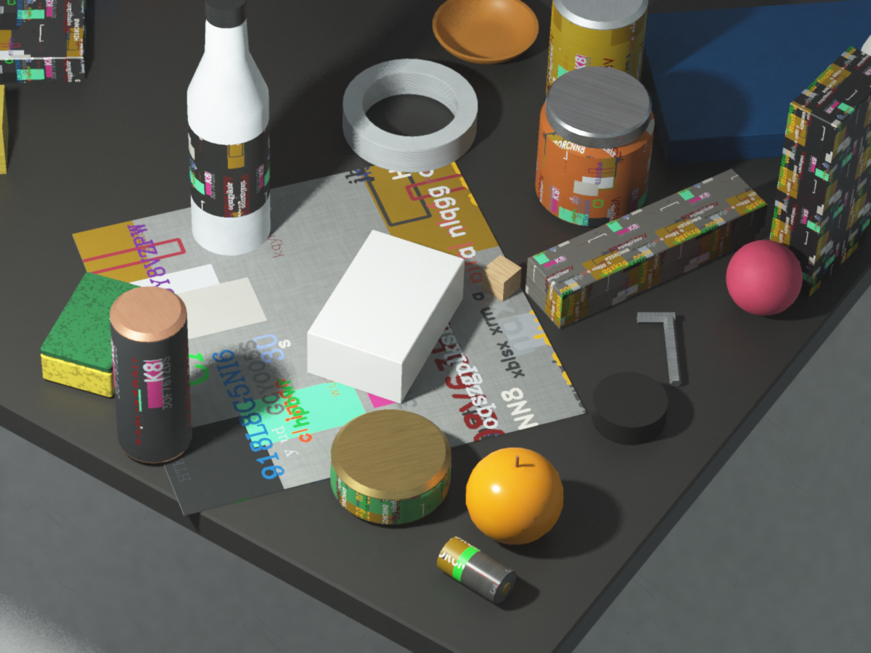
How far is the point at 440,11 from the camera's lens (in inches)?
101.74

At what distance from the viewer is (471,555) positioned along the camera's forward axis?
2179 millimetres

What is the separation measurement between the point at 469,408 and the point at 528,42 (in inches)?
15.43

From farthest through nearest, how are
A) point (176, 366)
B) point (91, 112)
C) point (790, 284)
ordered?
1. point (91, 112)
2. point (790, 284)
3. point (176, 366)

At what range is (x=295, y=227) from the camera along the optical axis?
2.430 meters

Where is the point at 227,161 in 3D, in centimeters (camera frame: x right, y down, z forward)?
(-15.3, -12.2, 233.6)

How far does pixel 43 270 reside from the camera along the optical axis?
94.21 inches

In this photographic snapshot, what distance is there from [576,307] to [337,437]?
23.1 centimetres

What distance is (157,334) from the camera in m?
2.165

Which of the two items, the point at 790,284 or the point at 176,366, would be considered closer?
the point at 176,366

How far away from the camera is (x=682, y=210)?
2404mm

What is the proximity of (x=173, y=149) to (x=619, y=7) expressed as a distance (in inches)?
14.41

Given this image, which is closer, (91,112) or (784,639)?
(91,112)

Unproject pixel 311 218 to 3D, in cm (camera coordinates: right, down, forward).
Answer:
(-9.5, -8.3, 243.8)

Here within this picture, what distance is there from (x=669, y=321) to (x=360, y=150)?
0.293 meters

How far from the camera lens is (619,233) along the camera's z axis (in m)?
2.385

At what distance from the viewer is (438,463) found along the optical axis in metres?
2.222
